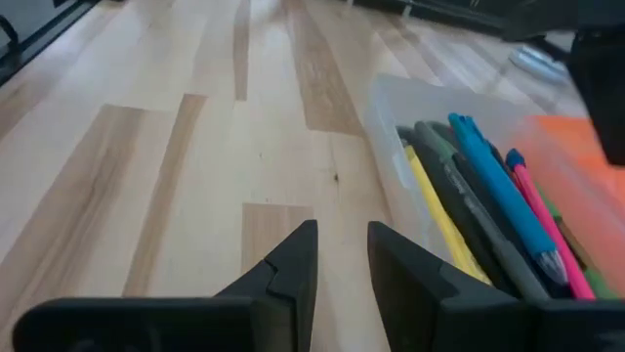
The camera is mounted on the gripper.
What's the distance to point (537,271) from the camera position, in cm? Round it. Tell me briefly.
Point (537,271) is at a depth of 15 cm.
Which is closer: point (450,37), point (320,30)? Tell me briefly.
Between point (450,37) and point (320,30), the one more in the foreground is point (320,30).
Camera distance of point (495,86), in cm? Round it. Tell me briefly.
The camera is separated from point (495,86) by 40 cm.
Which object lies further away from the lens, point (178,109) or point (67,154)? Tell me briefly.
Of point (178,109) and point (67,154), the one with the larger depth is point (178,109).
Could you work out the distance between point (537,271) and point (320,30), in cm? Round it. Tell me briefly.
Point (537,271) and point (320,30) are 35 cm apart.
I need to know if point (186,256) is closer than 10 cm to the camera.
no
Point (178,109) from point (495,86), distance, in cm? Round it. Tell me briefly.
The segment joining point (178,109) and point (495,86) has a length of 38 cm.
